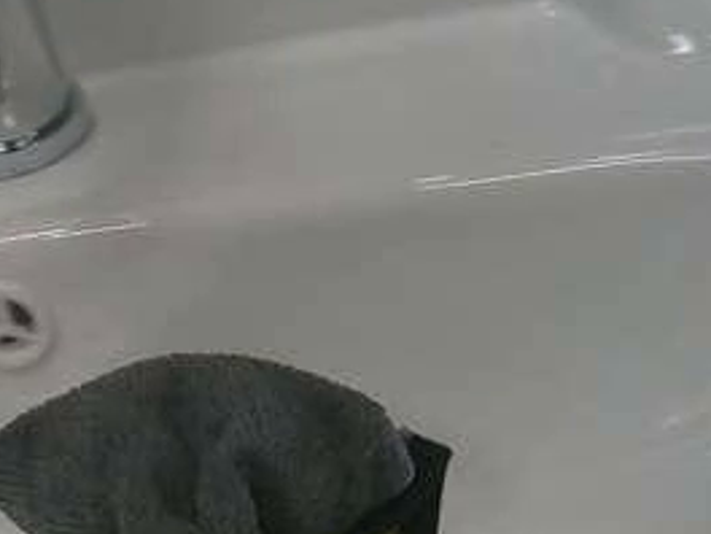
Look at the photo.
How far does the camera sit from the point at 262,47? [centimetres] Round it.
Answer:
Depth: 35 centimetres.
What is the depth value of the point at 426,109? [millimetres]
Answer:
Estimated at 316 millimetres.
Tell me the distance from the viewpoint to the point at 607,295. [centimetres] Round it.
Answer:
29 centimetres.
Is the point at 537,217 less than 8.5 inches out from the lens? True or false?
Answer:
false
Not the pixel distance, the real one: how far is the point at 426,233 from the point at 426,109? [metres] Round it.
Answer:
It comes to 0.05 metres.
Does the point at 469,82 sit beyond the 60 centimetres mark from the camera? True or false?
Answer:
false
